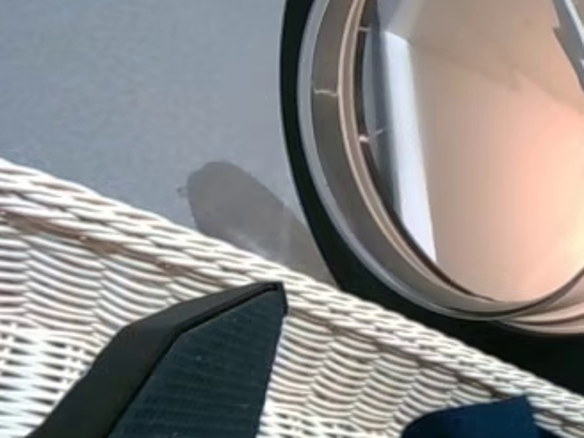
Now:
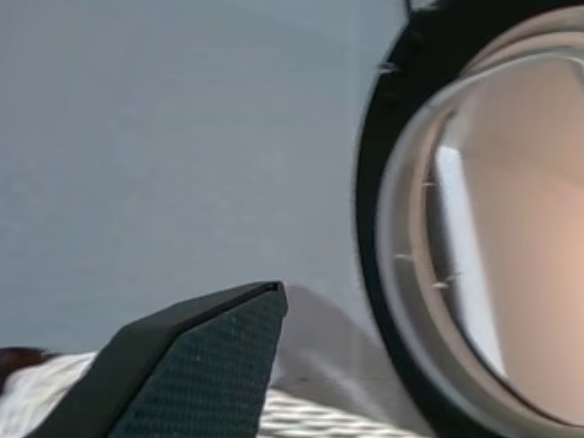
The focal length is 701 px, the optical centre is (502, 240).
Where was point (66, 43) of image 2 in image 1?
out of view
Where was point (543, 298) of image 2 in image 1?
[469, 164]
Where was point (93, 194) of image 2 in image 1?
out of view
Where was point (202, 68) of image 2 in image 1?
out of view
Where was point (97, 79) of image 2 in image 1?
out of view
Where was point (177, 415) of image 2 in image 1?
on the gripper
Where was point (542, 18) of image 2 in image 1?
out of view
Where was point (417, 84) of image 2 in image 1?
out of view
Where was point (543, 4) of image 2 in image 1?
out of view
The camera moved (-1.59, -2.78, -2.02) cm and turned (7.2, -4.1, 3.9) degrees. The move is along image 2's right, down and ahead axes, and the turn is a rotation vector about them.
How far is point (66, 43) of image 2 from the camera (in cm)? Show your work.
Match in image 1: out of view, so can't triangulate
Estimated depth ~ 92.8 cm
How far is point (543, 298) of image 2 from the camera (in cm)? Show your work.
Match in image 1: (469, 164)
Lens distortion: small
Without the rotation = (469, 164) rotated by (-7.2, 4.1, -3.9) degrees = (517, 253)
Shift in y = 253 - 298 = -45 px
Pixels from centre = 253 - 240 = 13 px
Depth = (focal length * move down - pixels from centre * move ahead) / shift = (701 * (-2.78) - 13 * (-2.02)) / (-45) = (-1948.78 - (-26.26)) / (-45) = -1922.52 / (-45) = 42.7 cm
